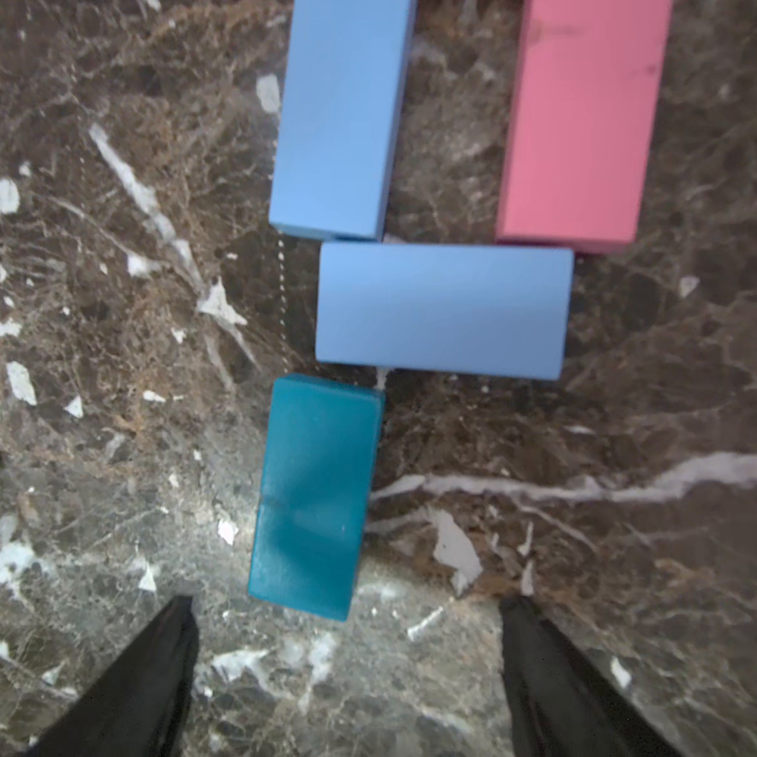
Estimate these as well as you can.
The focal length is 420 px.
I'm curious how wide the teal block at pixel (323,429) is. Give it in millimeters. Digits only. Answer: 29
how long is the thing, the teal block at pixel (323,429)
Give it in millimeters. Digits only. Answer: 59
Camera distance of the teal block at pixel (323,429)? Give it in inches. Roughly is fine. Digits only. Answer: 4
